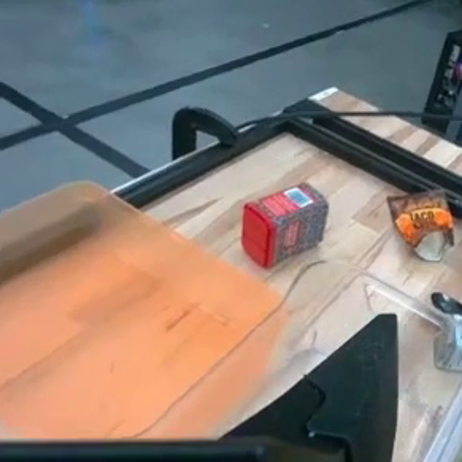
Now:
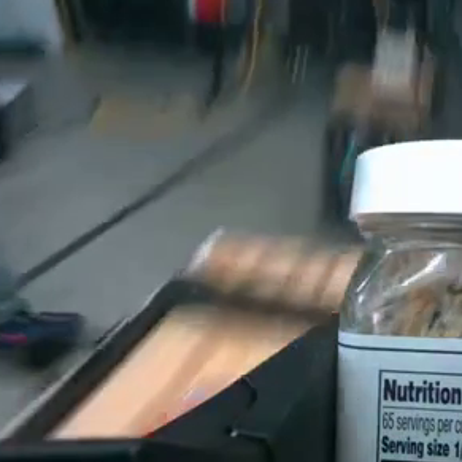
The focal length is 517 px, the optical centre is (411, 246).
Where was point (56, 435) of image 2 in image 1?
[180, 189]
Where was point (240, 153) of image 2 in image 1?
[358, 39]
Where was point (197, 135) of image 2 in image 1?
[323, 9]
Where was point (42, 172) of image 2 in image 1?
[177, 0]
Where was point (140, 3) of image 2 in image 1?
out of view
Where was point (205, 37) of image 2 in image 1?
out of view
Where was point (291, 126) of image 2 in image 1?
[413, 28]
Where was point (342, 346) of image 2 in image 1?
moved
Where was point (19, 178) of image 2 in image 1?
[157, 0]
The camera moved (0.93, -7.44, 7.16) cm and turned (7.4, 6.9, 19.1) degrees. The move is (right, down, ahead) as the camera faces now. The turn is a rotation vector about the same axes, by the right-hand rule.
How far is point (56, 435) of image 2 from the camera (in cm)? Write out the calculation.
Match in image 1: (180, 189)
Lens distortion: too large to triangulate
Estimated depth ≈ 50.7 cm
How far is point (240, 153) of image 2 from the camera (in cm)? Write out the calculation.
Match in image 1: (358, 39)
Lens distortion: small
Without the rotation = (358, 39) rotated by (-7.4, -6.9, -19.1) degrees = (245, 146)
Parallax in y = 146 - 153 = -7 px, too small to triangulate
Estimated depth ≈ 363.6 cm
